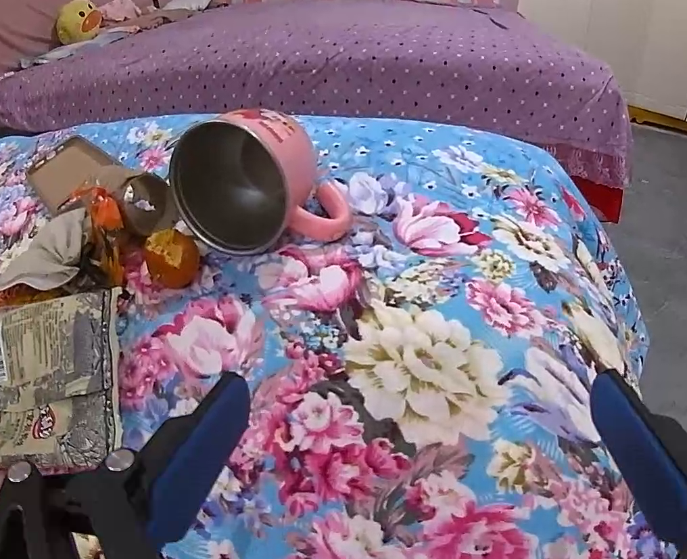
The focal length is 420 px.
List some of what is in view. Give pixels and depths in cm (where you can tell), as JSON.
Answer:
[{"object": "mug", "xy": [245, 186], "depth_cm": 25.2}, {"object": "packet", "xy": [38, 375]}]

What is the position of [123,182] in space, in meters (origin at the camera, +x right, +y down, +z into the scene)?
(-0.126, -0.051, 0.207)

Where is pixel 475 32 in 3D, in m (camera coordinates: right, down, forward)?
(0.313, -0.623, 0.881)

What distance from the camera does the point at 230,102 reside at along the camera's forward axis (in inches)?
34.48

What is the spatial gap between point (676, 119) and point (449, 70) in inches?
81.41

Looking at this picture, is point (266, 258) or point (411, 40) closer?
point (266, 258)

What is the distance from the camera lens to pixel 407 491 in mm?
129

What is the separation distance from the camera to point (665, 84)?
1.649 metres

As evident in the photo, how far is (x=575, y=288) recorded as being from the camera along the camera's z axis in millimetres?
196

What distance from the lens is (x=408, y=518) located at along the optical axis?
12.1 cm

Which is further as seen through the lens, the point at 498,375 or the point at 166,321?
the point at 166,321

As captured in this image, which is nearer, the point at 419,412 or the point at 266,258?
the point at 419,412

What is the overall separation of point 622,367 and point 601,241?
0.481 feet

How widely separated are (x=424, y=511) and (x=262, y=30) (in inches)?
48.74

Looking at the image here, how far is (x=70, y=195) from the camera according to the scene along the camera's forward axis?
0.964 feet

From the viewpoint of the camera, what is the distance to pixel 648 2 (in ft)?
4.566

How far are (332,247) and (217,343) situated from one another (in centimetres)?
8.5

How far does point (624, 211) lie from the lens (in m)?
1.136
